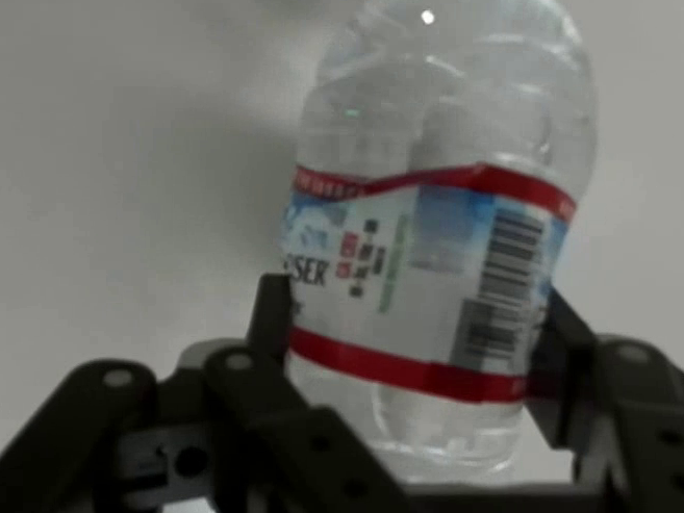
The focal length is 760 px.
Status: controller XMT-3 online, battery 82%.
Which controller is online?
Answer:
Controller XMT-3
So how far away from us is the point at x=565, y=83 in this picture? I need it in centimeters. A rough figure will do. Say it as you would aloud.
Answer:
fifteen centimetres
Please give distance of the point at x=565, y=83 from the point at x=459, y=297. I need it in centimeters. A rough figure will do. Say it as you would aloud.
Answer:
five centimetres
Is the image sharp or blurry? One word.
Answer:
Blurry
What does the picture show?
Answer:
A black robotic gripper is around a clear plastic bottle with a red, white and blue label, against a plain grey background.
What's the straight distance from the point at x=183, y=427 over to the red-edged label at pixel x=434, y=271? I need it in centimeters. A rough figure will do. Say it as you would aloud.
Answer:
five centimetres
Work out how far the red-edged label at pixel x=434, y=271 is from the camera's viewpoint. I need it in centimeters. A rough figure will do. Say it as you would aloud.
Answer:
fourteen centimetres
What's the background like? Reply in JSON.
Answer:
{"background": "plain, smooth, light grey"}
